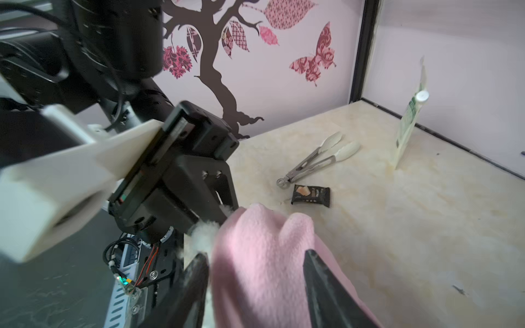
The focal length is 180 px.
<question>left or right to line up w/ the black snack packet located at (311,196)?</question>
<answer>For the black snack packet located at (311,196), it's right.</answer>
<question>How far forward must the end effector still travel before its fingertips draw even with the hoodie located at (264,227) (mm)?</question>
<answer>Close to 18 mm.</answer>
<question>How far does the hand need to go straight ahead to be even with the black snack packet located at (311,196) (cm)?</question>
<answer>26.8 cm in the pointing direction.</answer>
